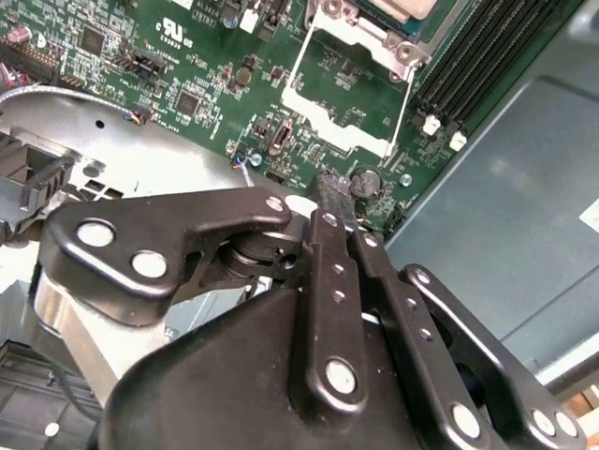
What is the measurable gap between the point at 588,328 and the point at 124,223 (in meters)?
0.14

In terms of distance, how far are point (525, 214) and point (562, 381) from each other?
77mm

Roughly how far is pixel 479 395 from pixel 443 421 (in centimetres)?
4.2

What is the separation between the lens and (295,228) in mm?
119

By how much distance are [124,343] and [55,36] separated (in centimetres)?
20.9

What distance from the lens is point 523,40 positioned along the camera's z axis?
19.8cm

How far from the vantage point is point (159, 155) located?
0.25 meters

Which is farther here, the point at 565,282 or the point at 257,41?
the point at 257,41

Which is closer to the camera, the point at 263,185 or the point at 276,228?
the point at 276,228

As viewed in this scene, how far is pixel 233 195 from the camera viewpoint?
0.358 feet

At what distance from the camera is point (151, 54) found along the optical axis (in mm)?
205

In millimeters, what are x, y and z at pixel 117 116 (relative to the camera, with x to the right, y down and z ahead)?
(-118, -69, 239)

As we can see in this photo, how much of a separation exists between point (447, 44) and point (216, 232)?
0.18 metres

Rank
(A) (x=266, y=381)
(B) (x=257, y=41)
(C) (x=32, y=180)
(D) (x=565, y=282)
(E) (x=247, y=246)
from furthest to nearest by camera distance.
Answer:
(B) (x=257, y=41) > (C) (x=32, y=180) > (D) (x=565, y=282) > (E) (x=247, y=246) > (A) (x=266, y=381)

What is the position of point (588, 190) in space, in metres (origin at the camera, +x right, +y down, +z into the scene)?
(0.117, -0.013, 0.148)

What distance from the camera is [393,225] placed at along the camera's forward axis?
10.27 inches

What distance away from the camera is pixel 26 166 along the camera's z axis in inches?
7.26

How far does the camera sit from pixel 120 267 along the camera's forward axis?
66 millimetres

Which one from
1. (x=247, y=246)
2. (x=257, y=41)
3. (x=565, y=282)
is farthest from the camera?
(x=257, y=41)

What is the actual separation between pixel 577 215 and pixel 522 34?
0.365 feet

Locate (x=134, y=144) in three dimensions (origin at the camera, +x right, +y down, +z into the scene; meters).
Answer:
(-0.111, -0.053, 0.250)

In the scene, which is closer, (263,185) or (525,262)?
(525,262)

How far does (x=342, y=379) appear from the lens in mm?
62
